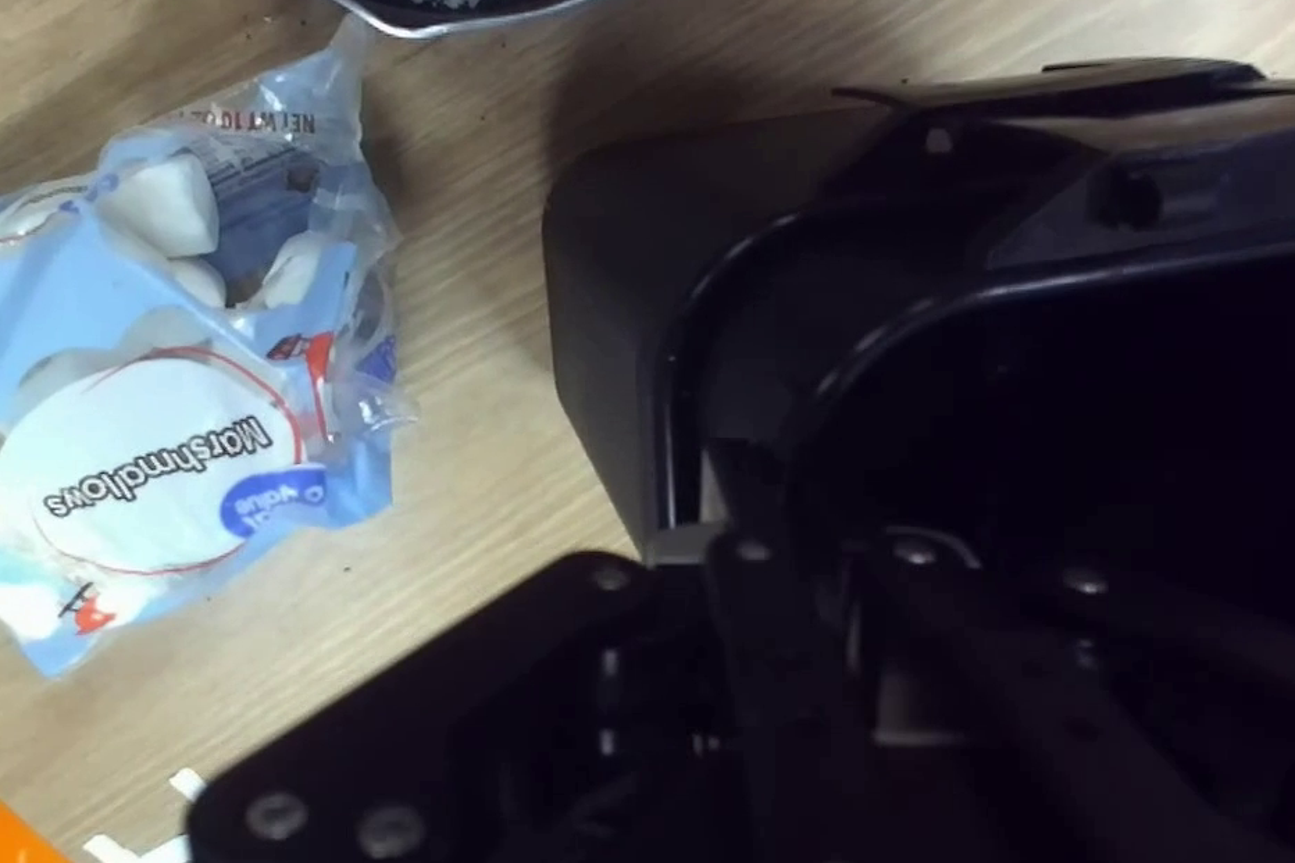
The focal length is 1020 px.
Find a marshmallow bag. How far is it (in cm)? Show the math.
Position in the image: (154, 439)
Opposite edges: (48, 182), (222, 584)
Size in pixels = sqrt((222 - 48)**2 + (584 - 182)**2) = 438 px
True size ~ 13.0 cm
Depth = focal length * true size / size in pixels = 1020 * 13.0 / 438 = 30.3 cm
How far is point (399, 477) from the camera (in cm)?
38.6
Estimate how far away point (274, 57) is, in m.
0.33
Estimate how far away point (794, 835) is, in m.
0.07
